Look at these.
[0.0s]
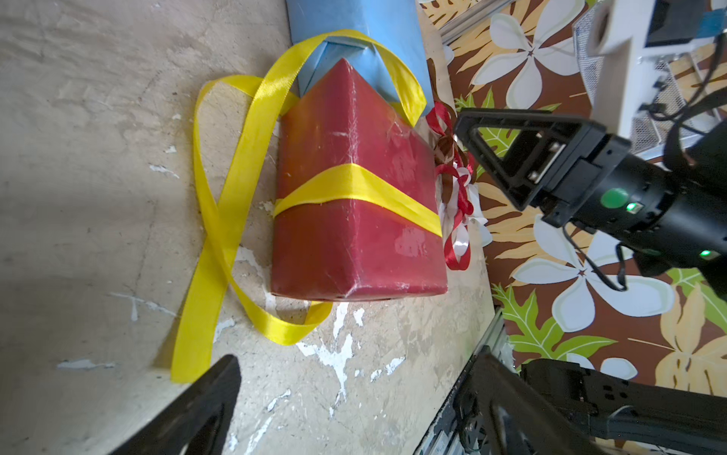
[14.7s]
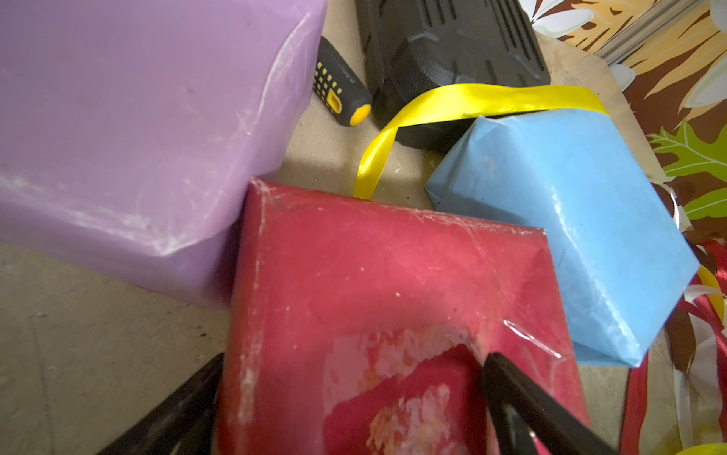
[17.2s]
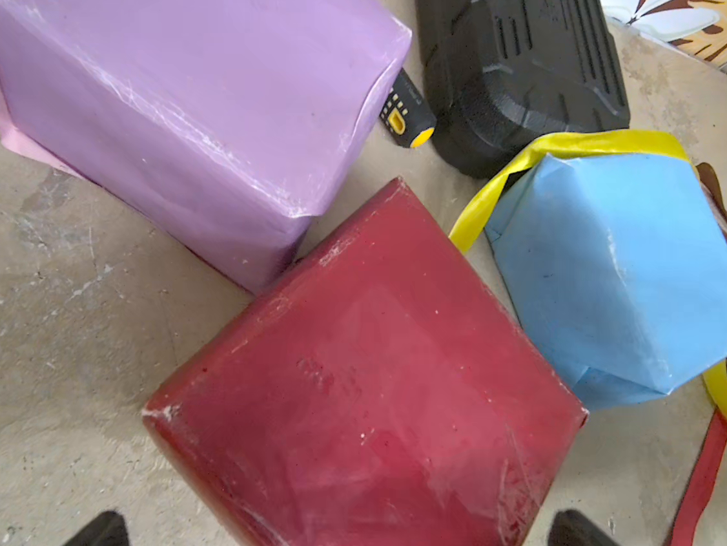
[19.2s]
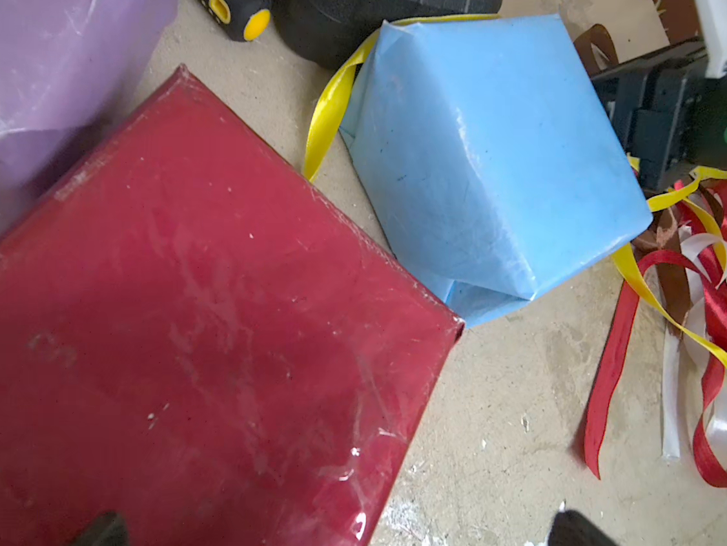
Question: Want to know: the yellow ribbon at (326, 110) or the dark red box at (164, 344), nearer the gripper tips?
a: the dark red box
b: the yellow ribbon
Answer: a

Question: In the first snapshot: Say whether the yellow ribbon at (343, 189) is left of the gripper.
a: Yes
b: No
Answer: a

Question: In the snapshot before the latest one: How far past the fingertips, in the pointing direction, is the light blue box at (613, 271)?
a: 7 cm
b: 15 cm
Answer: b

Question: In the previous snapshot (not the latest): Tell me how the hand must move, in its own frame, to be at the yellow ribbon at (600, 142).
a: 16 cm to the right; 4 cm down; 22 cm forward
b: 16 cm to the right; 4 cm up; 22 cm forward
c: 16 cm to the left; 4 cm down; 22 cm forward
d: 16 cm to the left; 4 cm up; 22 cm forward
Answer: b

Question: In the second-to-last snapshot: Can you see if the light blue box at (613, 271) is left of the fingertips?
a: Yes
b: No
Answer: b

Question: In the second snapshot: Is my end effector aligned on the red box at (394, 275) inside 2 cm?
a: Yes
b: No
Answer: b

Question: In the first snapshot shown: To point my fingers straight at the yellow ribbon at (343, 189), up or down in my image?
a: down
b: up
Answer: b

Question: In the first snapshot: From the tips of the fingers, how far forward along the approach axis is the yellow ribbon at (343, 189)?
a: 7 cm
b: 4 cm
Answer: a

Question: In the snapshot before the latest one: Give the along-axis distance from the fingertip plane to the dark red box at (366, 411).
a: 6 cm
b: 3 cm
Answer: a

